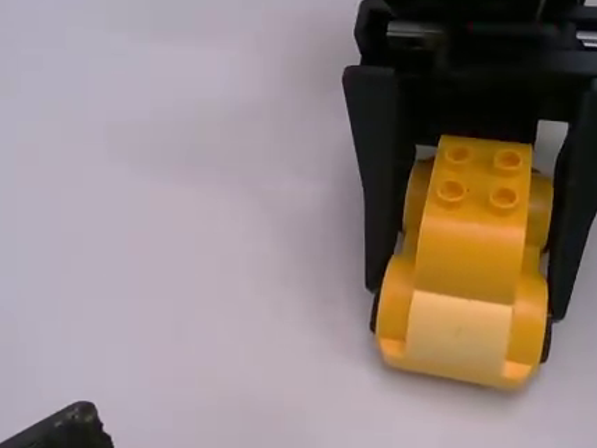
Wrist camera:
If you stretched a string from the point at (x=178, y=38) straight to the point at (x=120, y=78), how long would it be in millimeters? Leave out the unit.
45
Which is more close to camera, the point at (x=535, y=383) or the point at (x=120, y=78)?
point at (x=535, y=383)
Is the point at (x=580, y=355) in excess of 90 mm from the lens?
yes
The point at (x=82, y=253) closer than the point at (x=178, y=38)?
yes
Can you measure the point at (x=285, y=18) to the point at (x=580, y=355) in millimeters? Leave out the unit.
261
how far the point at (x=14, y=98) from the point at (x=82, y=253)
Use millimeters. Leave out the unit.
134
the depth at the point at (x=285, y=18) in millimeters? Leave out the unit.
344
